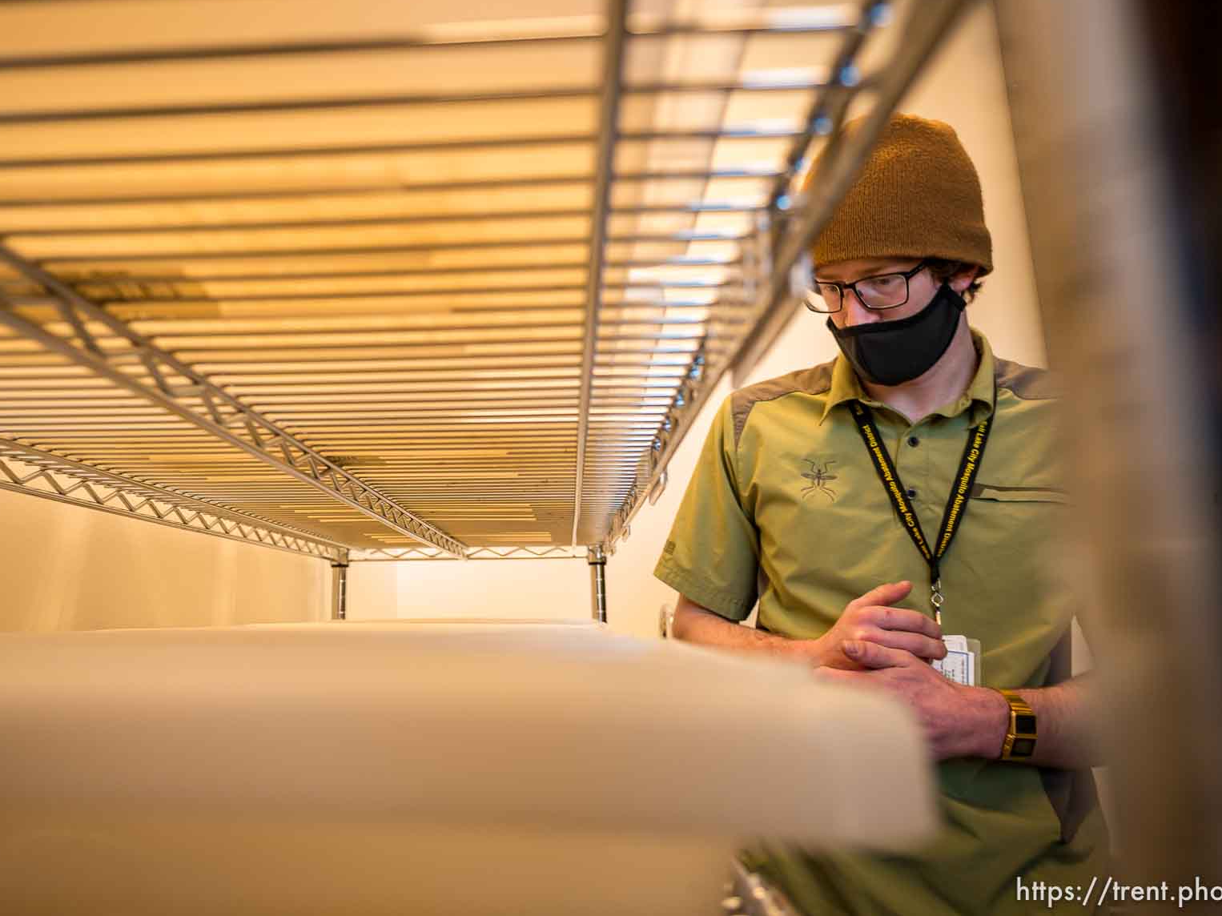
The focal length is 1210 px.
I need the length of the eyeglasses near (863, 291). approximately 14.9 centimetres
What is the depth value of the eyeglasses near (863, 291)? approximately 139.4 centimetres
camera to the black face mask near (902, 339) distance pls approximately 137.5 centimetres
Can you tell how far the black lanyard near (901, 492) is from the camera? approximately 143.6 centimetres
